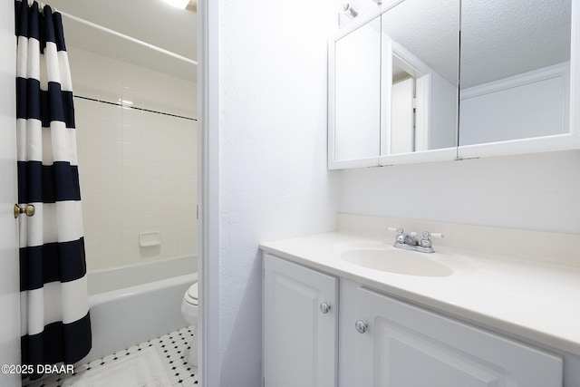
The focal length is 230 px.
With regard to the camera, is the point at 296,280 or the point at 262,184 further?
the point at 262,184

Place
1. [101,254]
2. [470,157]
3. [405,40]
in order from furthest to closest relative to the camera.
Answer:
[101,254]
[405,40]
[470,157]

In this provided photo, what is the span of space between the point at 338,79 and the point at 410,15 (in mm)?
381

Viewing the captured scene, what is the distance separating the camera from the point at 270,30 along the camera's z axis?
1024 millimetres

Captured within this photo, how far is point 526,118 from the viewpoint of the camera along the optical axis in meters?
0.75

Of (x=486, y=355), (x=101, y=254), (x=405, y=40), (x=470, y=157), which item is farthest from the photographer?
(x=101, y=254)

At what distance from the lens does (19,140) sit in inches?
44.6

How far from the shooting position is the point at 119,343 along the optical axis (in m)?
1.49

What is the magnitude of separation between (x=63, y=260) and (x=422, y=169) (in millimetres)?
1853

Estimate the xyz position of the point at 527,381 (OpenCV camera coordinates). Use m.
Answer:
(0.41, 0.32, 0.40)

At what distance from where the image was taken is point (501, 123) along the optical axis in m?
0.79

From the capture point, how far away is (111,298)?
4.82 ft

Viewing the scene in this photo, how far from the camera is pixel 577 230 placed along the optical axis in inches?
28.5

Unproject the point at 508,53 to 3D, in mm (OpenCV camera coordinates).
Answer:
(749, -481, 798)

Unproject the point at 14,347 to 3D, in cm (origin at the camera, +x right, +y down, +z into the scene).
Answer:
(-106, 59, 90)

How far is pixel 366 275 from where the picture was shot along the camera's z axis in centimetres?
64

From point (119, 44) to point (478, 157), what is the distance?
7.99ft

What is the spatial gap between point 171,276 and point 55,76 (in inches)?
70.0

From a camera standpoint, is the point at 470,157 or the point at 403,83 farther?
the point at 403,83

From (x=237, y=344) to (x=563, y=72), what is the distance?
4.71 ft

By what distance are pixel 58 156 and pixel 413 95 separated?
1.78 metres

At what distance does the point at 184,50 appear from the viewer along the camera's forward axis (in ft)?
6.52

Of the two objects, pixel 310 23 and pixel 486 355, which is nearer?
pixel 486 355
